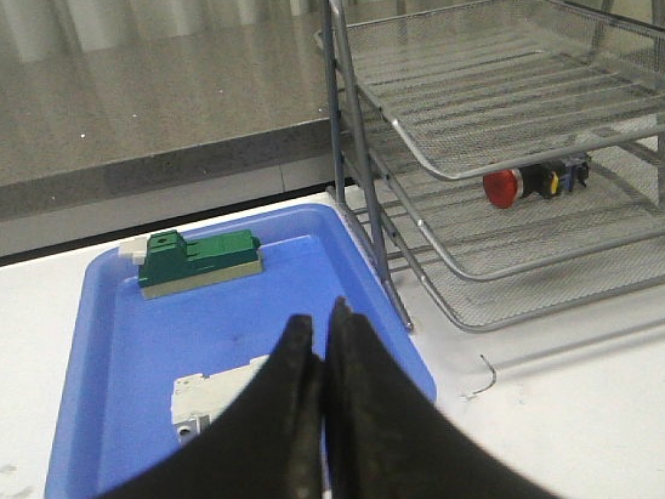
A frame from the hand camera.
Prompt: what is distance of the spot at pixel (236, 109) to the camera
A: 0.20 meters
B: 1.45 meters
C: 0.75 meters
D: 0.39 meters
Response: C

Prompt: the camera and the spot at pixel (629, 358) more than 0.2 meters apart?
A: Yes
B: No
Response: A

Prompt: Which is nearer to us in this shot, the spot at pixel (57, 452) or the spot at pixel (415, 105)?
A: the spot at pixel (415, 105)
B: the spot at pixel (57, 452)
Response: B

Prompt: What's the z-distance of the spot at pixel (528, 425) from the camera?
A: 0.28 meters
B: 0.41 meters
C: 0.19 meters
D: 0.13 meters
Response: B

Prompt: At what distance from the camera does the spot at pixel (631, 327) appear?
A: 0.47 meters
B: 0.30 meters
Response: A

